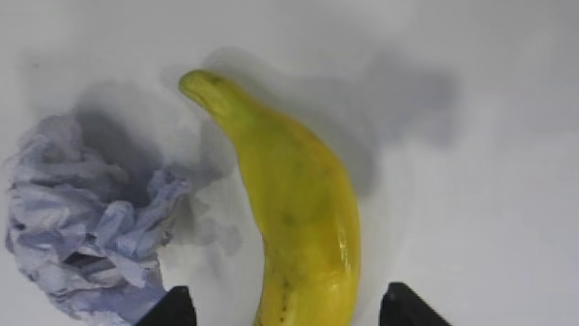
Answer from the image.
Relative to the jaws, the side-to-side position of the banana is 0.5 centimeters to the right.
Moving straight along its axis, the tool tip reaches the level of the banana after 3.8 centimeters.
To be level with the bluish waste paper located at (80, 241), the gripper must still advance 3.7 centimeters.
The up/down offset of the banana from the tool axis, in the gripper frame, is 1.7 centimeters up.
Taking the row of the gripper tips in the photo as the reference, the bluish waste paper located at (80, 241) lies above it.
